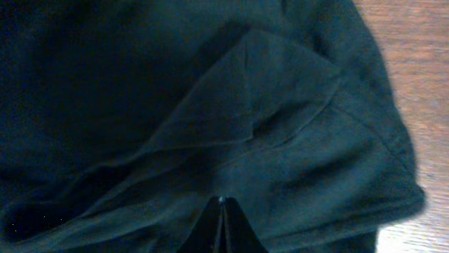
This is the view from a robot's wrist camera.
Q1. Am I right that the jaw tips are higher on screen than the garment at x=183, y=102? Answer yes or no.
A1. no

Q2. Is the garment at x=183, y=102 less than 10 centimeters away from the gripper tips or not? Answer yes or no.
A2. yes

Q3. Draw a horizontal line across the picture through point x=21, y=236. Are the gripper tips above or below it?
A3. above

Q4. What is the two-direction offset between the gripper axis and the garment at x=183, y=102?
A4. left: 2.5 centimeters, up: 2.6 centimeters

